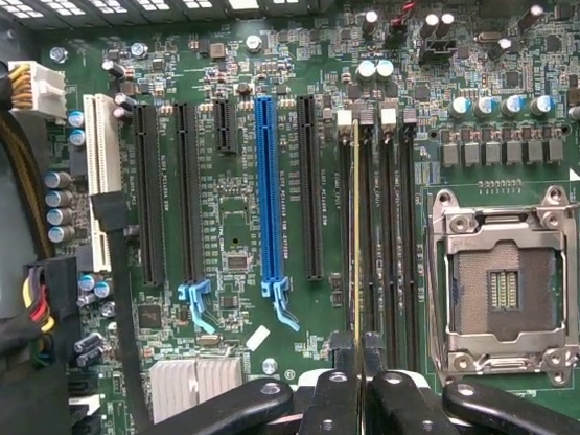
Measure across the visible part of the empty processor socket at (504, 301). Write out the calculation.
Physical size ≈ 8.4 cm
Opposite edges: (502, 207), (507, 374)
Size in pixels = √((507 − 502)² + (374 − 207)²) = 167 px
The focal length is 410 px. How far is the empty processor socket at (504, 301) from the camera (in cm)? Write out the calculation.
Depth = focal length × physical size / size in pixels = 410 × 8.4 / 167 = 20.6 cm
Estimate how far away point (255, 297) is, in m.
0.212
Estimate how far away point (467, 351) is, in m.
0.206
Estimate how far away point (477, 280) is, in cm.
20.6
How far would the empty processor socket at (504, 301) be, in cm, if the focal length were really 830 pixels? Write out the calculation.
Depth = focal length × physical size / size in pixels = 830 × 8.4 / 167 = 41.7 cm
